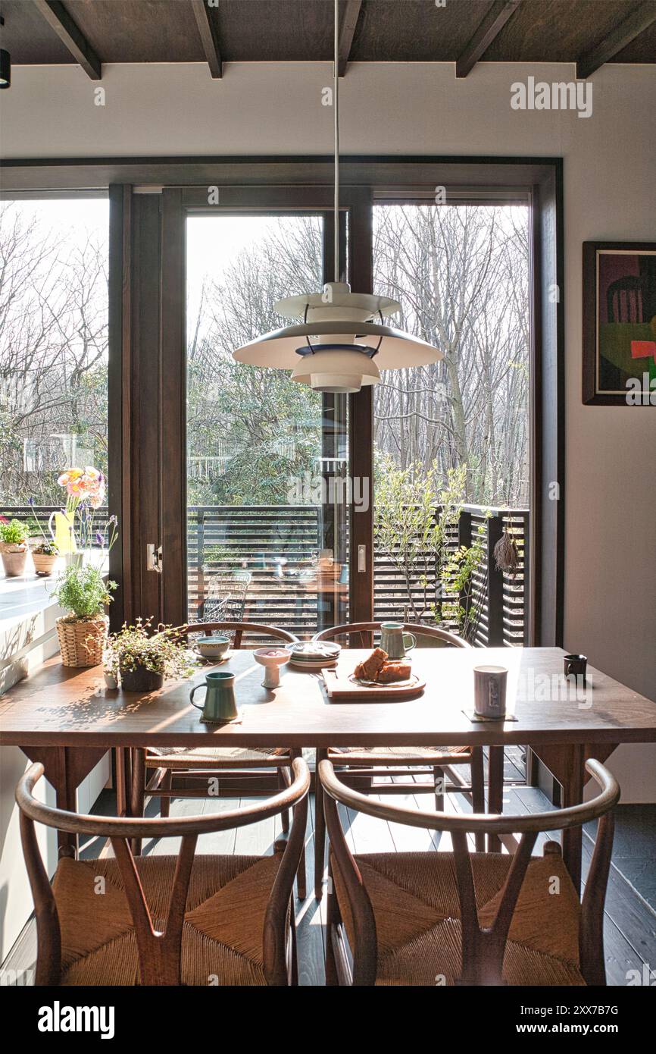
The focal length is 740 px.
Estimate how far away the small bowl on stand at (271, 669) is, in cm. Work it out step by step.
Edge pixels: (271, 648), (271, 690)
Actual size: about 12.1 cm
Size in the image = 690 - 648 = 42 px
Depth = focal length * actual size / size in the image = 740 * 12.1 / 42 = 213.2 cm
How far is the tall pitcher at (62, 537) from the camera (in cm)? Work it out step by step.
Edge pixels: (60, 511), (64, 557)
Actual size: about 18.5 cm
Size in the image = sqrt((64 - 60)^2 + (557 - 511)^2) = 46 px
Depth = focal length * actual size / size in the image = 740 * 18.5 / 46 = 297.6 cm
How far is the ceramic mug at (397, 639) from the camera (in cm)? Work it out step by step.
Edge pixels: (397, 622), (397, 660)
Actual size: about 11.6 cm
Size in the image = 660 - 622 = 38 px
Depth = focal length * actual size / size in the image = 740 * 11.6 / 38 = 225.9 cm
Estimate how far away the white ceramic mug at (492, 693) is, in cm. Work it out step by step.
Edge pixels: (490, 665), (490, 720)
Actual size: about 13.7 cm
Size in the image = 720 - 665 = 55 px
Depth = focal length * actual size / size in the image = 740 * 13.7 / 55 = 184.3 cm
